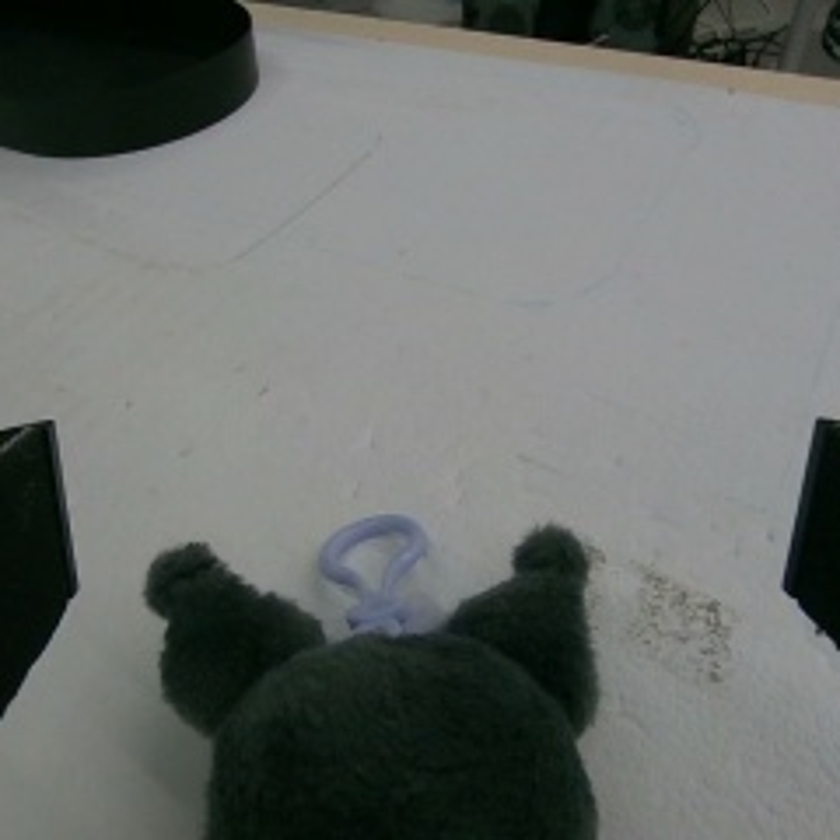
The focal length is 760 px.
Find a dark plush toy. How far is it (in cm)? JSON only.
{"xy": [393, 736], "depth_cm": 11.5}
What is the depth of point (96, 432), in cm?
23.9
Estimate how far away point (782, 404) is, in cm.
22.2
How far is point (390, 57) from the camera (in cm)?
43.6
